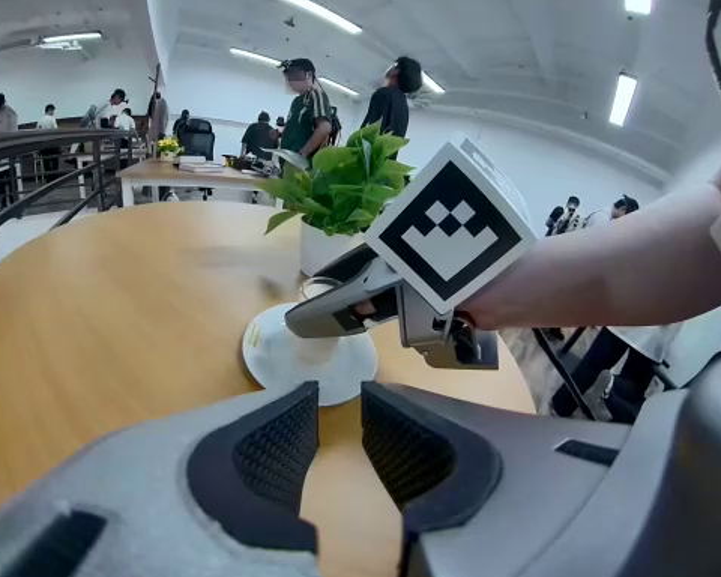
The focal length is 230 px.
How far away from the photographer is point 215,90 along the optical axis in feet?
11.241

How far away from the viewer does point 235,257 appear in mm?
378

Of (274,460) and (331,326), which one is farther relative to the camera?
(331,326)

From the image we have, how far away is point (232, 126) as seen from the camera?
408.9 cm

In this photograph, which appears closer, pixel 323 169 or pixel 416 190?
pixel 416 190

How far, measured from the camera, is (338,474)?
154 mm

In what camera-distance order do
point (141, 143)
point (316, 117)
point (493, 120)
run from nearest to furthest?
point (316, 117) < point (141, 143) < point (493, 120)

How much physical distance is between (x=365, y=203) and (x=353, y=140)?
10.0 cm

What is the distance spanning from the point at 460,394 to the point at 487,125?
5654 mm

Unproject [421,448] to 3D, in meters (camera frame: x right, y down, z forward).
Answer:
(0.022, 0.056, 0.070)

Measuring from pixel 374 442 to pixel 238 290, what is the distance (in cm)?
28.9

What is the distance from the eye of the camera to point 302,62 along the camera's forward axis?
3.683 ft

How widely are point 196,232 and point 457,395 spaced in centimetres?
56.7

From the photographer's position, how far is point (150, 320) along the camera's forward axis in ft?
0.674

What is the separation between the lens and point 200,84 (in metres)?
3.161

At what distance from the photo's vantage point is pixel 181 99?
309.9 centimetres

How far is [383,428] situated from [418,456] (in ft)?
0.071

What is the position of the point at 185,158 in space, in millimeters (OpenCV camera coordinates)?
(-1053, -785, 1015)

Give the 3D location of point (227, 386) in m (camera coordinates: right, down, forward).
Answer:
(-0.123, 0.095, 0.185)

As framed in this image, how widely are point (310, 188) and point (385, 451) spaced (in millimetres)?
351

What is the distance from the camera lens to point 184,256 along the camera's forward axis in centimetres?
33.0

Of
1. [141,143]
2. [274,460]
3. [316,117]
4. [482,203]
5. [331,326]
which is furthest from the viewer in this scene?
[141,143]

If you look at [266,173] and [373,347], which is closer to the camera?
[373,347]
